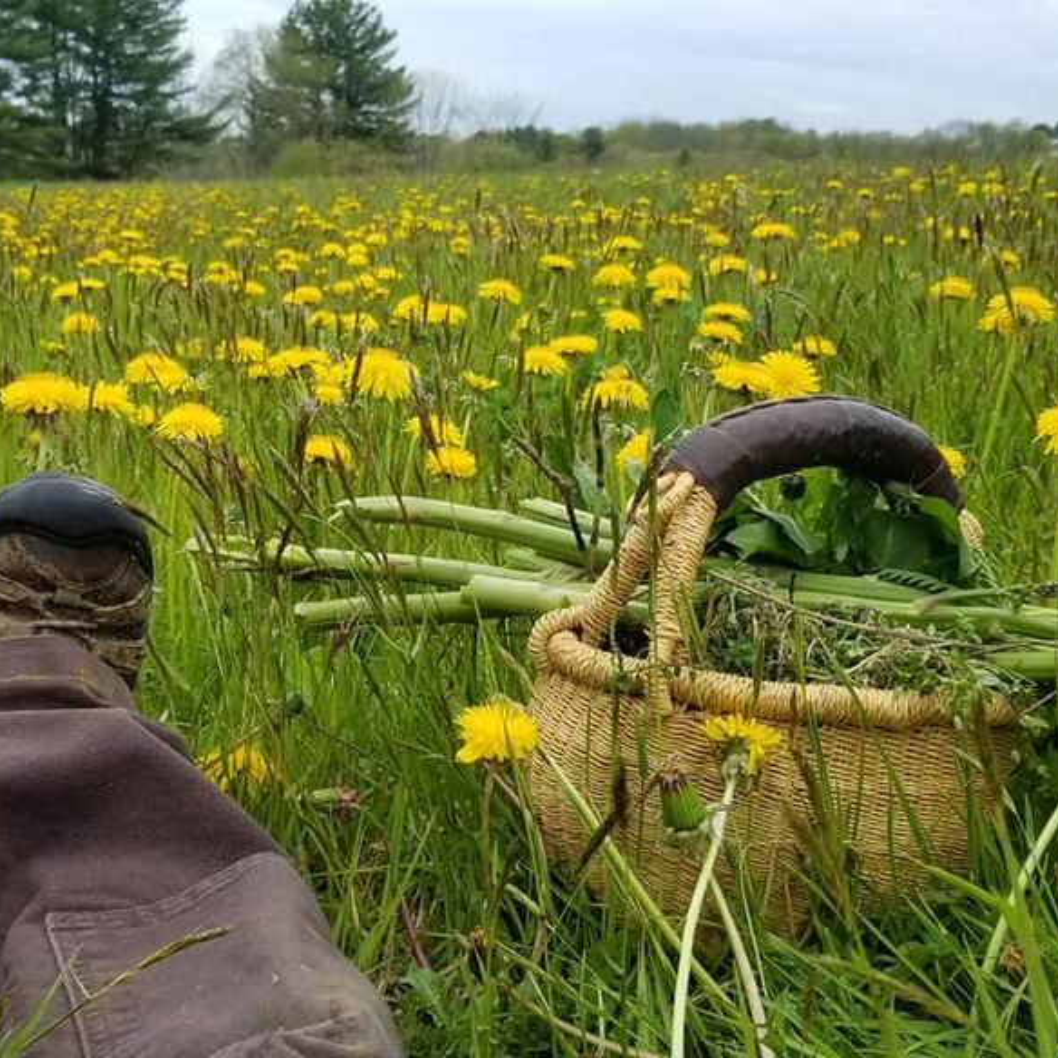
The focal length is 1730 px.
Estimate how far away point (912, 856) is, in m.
0.740
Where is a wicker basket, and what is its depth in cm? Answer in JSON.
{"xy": [837, 738], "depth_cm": 71.8}
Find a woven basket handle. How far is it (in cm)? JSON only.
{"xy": [740, 468], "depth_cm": 75.7}
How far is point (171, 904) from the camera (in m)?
0.747
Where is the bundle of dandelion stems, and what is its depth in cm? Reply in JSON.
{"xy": [767, 609], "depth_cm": 76.9}
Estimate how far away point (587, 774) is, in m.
0.762
